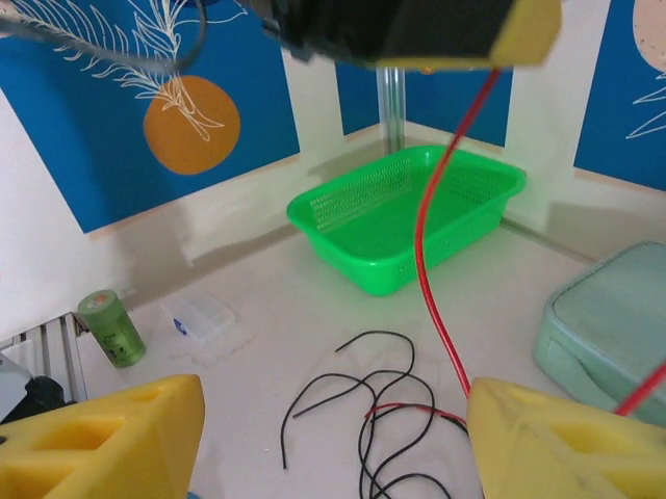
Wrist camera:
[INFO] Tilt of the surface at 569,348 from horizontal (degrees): 89
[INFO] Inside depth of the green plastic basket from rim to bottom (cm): 9
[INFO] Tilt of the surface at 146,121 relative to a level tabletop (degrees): 90
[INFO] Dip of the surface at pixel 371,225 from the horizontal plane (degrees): 2
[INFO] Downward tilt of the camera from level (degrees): 35
